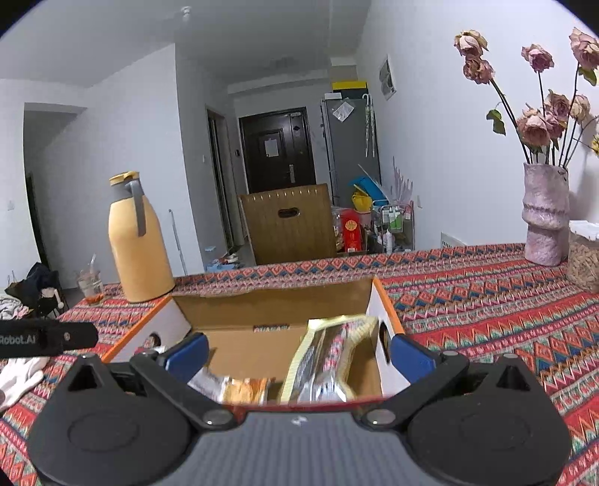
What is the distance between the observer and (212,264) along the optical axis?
9.787ft

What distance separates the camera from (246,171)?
4.681m

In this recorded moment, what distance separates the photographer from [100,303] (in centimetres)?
61.0

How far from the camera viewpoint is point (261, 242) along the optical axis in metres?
1.194

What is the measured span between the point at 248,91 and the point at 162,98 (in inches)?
89.71

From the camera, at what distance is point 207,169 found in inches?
121.99

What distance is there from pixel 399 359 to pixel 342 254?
5.725 ft

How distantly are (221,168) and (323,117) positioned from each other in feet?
5.411

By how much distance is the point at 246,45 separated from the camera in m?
2.578

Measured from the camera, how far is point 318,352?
295mm

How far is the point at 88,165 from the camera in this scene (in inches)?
97.78

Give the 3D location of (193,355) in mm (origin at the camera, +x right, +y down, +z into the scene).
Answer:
(-46, 37, 109)

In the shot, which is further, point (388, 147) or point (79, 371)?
point (388, 147)

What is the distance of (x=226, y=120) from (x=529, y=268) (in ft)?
14.427

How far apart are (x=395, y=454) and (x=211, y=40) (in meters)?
3.579

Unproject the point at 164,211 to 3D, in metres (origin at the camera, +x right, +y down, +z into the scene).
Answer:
(-1.460, -0.621, 2.685)

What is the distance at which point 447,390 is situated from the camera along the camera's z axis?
0.068 m

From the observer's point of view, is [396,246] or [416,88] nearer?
[416,88]

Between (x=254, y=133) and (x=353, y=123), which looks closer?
(x=353, y=123)

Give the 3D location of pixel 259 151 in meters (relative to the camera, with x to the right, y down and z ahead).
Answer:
(-0.721, -2.068, 4.553)

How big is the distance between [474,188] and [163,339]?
4.092 ft

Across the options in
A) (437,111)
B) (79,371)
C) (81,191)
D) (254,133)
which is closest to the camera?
(79,371)

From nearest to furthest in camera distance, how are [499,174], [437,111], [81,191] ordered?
1. [499,174]
2. [437,111]
3. [81,191]
